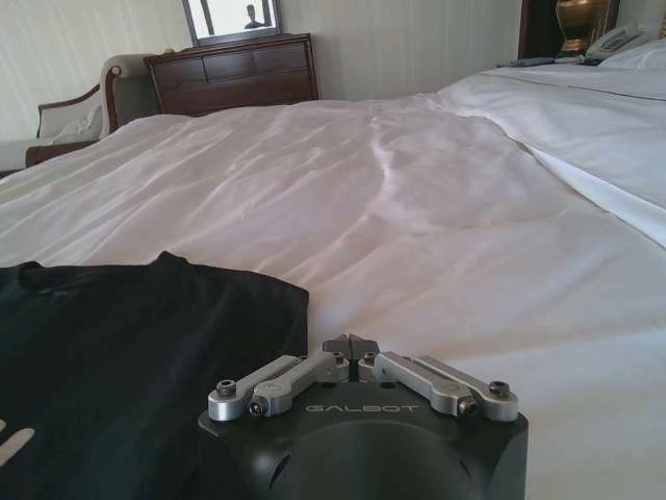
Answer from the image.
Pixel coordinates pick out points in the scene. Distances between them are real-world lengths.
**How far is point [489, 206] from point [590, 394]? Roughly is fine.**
From point [489, 206] to point [590, 394] it is 27 cm.

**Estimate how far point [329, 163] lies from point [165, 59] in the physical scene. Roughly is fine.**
Point [165, 59] and point [329, 163] sit about 252 cm from each other.

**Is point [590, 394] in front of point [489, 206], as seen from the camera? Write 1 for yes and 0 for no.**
1

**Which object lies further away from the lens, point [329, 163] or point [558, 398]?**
Of point [329, 163] and point [558, 398], the more distant from the viewpoint is point [329, 163].

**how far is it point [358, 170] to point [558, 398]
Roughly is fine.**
From point [358, 170] to point [558, 398] it is 48 cm.

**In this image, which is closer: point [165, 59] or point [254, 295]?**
Weighing point [165, 59] against point [254, 295] for camera distance, the nearer is point [254, 295].

